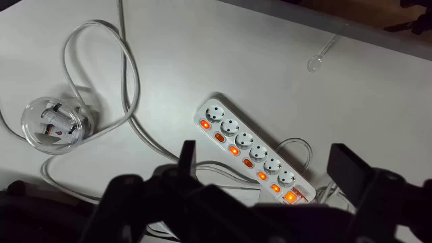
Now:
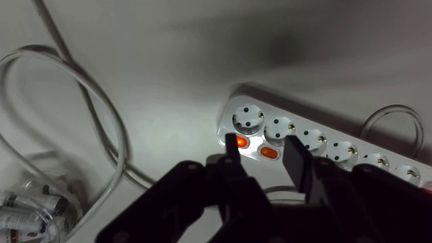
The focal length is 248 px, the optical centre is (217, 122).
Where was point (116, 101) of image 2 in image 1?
[141, 74]
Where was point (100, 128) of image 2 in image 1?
[125, 86]
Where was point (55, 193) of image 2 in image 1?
[82, 114]
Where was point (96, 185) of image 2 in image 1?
[107, 119]
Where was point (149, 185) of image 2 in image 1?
[141, 132]
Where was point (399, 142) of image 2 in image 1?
[296, 161]
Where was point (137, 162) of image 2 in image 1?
[139, 115]
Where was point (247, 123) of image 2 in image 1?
[214, 116]
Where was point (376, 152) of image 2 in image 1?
[278, 159]
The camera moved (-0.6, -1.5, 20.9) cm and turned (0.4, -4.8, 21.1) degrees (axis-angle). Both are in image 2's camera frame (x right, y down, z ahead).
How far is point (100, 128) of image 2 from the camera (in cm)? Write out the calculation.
In image 1: (125, 86)
Lens distortion: small
Corrected for the turn = (125, 86) rotated by (-0.4, 4.8, -21.1) degrees = (141, 120)
Disparity in x = 141 - 100 = 41 px
Pixels from centre = 141 - 217 = -76 px
Depth = (focal length · move right - pixels from centre · move ahead) / disparity = (248 · (-0.6) - (-76) · 20.9) / 41 = (-148.8 - (-1588.4)) / 41 = 1439.6 / 41 = 35.1 cm
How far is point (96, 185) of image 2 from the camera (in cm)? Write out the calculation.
In image 1: (107, 119)
Lens distortion: small
Corrected for the turn = (107, 119) rotated by (-0.4, 4.8, -21.1) degrees = (137, 156)
Disparity in x = 137 - 96 = 41 px
Pixels from centre = 137 - 217 = -80 px
Depth = (focal length · move right - pixels from centre · move ahead) / disparity = (248 · (-0.6) - (-80) · 20.9) / 41 = (-148.8 - (-1672)) / 41 = 1523.2 / 41 = 37.2 cm
